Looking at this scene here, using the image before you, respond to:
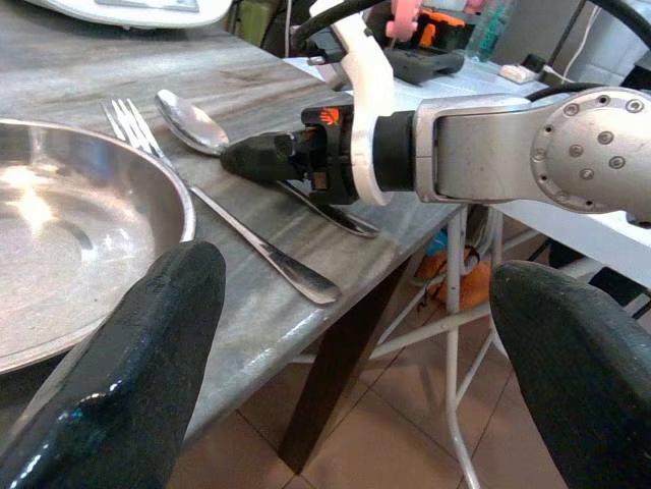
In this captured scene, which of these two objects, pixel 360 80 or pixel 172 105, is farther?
pixel 172 105

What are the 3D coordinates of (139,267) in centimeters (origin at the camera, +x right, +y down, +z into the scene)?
(-9.0, 1.0, 19.4)

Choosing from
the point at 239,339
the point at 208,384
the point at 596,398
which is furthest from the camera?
the point at 239,339

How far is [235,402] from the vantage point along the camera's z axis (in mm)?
168

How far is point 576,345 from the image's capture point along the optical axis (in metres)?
0.069

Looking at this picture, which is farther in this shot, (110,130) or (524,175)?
(110,130)

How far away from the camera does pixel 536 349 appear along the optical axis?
3.18 inches

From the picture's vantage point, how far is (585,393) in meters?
0.067

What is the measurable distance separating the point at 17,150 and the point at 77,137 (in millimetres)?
28

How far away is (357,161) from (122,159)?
0.423ft

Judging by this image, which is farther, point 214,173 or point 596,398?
point 214,173

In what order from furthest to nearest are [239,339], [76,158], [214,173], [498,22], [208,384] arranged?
[498,22] > [214,173] > [76,158] > [239,339] > [208,384]

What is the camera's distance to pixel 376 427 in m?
0.896

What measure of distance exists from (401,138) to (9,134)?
0.668ft

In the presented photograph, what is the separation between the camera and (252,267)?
222 mm

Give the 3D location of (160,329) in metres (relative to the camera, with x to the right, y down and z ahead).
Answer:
(-0.027, 0.013, 0.064)

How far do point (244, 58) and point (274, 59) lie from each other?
47 mm

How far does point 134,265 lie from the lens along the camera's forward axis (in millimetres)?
194

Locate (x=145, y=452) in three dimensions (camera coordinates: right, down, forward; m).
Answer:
(-0.028, 0.032, 0.062)

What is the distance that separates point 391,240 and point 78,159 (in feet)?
0.629

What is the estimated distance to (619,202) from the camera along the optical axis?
0.188 metres

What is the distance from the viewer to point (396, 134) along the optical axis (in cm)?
22.7
